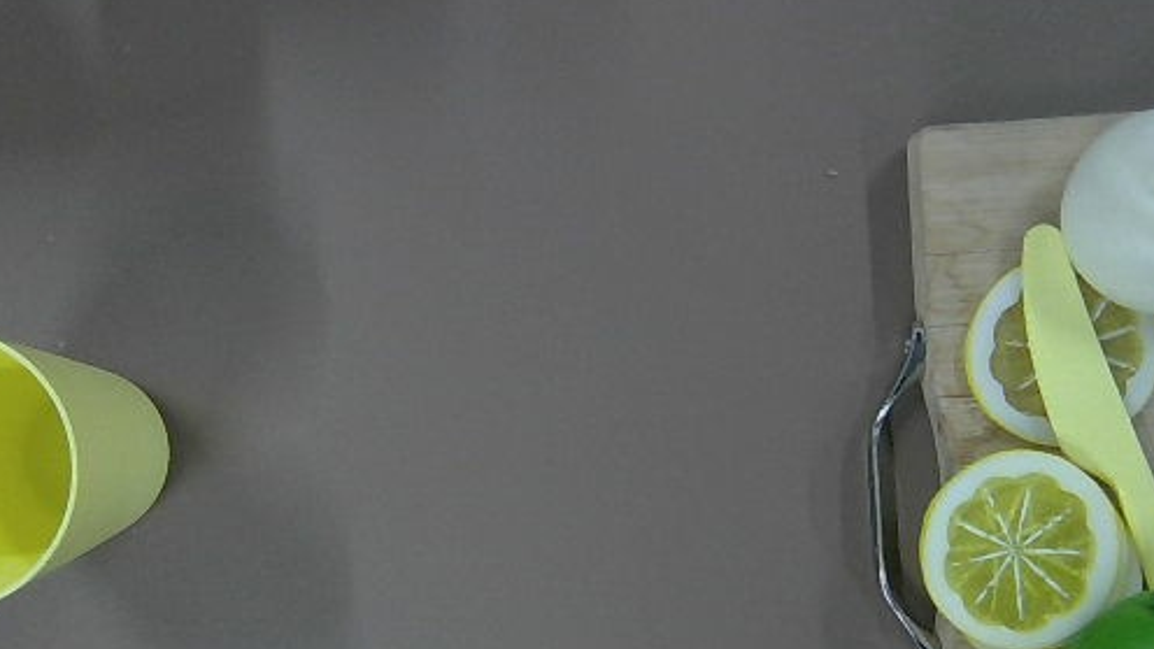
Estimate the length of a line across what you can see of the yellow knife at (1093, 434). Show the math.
Physical size ≈ 2.2 cm
Endpoints: (1061, 448), (1130, 419)
Apparent size = √((1130 - 1061)² + (448 - 419)²) = 75 px
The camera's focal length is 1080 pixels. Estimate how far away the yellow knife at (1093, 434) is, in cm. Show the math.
Depth = focal length · physical size / apparent size = 1080 · 2.2 / 75 = 31.7 cm
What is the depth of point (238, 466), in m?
0.366
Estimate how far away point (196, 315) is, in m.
0.368
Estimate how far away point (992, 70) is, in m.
0.352
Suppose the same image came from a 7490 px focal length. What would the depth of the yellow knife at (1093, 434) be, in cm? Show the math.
Depth = focal length · physical size / apparent size = 7490 · 2.2 / 75 = 219.7 cm
